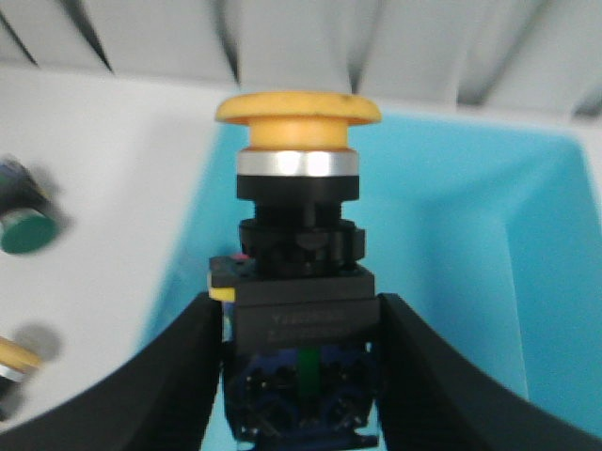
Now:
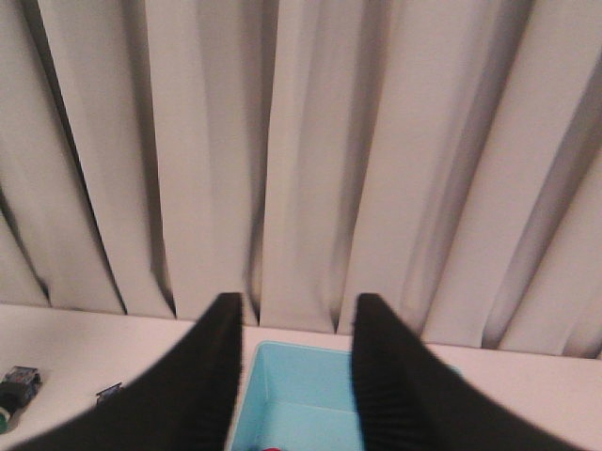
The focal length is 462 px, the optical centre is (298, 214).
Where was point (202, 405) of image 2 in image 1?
on the gripper
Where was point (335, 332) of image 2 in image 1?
[353, 92]
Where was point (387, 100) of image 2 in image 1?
out of view
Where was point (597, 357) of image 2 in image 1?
out of view
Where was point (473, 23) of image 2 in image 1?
out of view
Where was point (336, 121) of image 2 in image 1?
out of view
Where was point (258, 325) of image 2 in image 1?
[236, 82]
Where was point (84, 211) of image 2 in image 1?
out of view
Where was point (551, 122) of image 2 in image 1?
out of view
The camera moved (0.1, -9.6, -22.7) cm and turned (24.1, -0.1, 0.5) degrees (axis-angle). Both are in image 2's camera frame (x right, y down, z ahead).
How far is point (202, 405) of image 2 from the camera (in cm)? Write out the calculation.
In image 1: it moves with the camera, so can't triangulate
Estimated depth: about 6.7 cm
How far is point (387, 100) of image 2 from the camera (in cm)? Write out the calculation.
In image 1: out of view, so can't triangulate
Estimated depth: about 46.5 cm
